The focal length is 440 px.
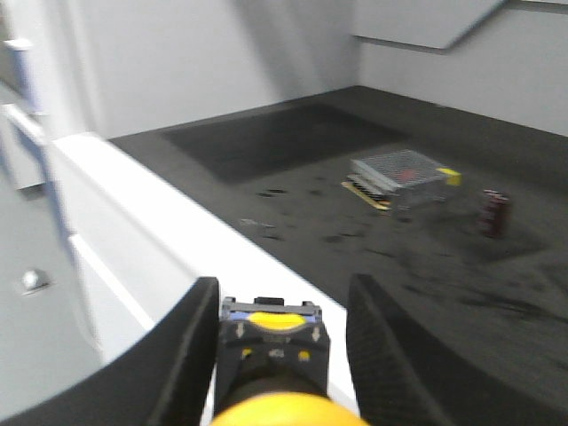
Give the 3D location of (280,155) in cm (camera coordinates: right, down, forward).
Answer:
(-0.6, -7.4, 75.1)

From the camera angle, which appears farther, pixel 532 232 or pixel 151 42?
pixel 151 42

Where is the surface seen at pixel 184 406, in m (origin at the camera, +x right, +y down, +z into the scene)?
(-0.018, 0.037, 0.080)

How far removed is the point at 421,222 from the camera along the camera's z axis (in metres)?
0.57

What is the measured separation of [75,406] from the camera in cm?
6.3

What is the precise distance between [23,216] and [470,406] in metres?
2.44

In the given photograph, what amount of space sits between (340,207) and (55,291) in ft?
4.81

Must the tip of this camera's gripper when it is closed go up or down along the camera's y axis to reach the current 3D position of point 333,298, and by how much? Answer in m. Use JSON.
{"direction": "down", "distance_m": 0.068}

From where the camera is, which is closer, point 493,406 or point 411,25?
point 493,406

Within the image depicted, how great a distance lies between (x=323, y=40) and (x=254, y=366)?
1056 millimetres

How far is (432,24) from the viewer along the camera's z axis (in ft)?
3.21

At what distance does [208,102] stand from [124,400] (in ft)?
2.90

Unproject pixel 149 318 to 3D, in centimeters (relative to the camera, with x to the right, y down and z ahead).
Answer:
(-19.9, 17.7, 65.8)

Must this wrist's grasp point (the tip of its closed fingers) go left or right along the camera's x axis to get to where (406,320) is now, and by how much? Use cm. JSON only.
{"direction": "right", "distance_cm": 2.6}

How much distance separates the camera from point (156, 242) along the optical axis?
522 mm

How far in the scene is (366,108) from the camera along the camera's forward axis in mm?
1012

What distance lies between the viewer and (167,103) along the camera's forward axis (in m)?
0.84

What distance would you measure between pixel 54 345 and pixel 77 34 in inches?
45.52

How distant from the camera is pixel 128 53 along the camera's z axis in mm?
762

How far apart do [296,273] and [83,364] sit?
1192mm

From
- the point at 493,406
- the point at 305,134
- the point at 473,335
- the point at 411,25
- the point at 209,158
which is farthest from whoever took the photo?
the point at 411,25

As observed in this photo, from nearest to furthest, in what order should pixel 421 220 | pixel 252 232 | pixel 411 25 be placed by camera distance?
pixel 252 232, pixel 421 220, pixel 411 25

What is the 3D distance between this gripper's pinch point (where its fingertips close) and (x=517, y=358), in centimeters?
33.9

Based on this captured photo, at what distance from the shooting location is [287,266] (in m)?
0.47

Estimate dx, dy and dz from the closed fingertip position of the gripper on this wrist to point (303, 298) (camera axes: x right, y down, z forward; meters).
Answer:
(0.017, 0.060, 0.275)

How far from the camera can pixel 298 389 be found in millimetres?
102

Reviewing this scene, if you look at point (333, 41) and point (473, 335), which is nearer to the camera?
point (473, 335)
